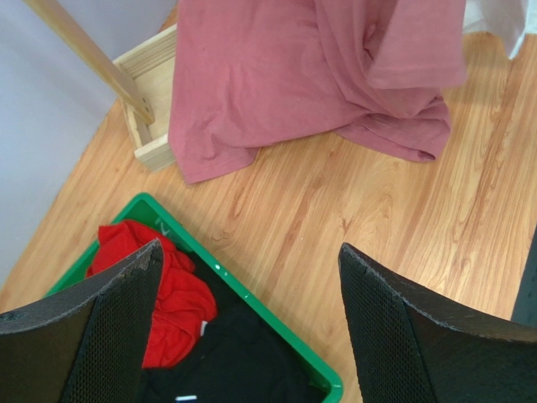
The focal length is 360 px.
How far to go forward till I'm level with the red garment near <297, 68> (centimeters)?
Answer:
approximately 41.3 centimeters
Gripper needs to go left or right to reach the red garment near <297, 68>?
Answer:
right
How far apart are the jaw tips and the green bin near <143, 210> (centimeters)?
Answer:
approximately 42.2 centimeters
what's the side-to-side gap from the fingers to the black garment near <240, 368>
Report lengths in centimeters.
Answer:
1.3 centimeters to the left
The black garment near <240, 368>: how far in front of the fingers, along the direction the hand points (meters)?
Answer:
approximately 0.042 meters
